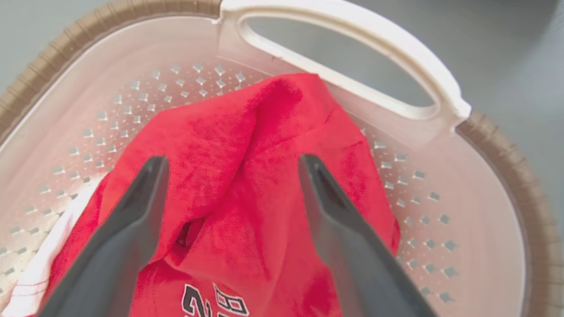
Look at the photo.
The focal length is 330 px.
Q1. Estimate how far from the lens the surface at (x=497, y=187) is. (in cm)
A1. 14.3 cm.

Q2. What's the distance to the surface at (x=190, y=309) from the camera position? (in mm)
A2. Somewhere near 169 mm.

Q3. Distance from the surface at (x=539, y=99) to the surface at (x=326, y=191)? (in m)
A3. Best guess: 0.340 m.

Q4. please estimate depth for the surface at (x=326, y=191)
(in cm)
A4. Roughly 8.9 cm from the viewpoint.

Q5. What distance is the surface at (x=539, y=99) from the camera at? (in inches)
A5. It's roughly 13.0 in from the lens.

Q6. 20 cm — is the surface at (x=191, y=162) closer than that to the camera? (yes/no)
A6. Yes.

